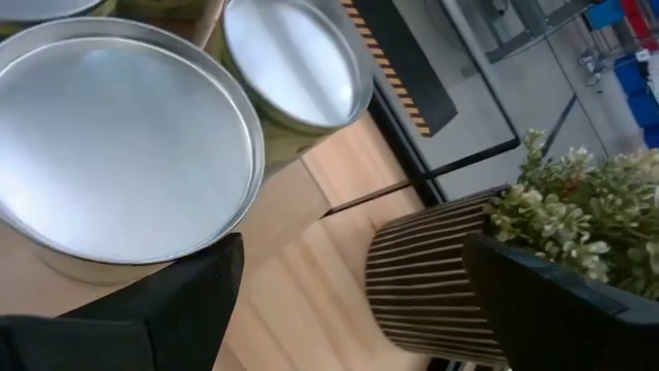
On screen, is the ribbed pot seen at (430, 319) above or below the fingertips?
The ribbed pot seen at (430, 319) appears below the fingertips in the photo.
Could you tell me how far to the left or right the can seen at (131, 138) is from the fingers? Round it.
Around 6 centimeters left.
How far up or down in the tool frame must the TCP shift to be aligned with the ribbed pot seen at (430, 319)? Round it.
The gripper should go 12 centimeters down.
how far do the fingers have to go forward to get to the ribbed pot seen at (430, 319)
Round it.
Around 10 centimeters to go.
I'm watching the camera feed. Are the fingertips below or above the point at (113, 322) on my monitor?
In the picture, the fingertips are above the point at (113, 322).
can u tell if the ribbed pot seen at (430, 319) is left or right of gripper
right
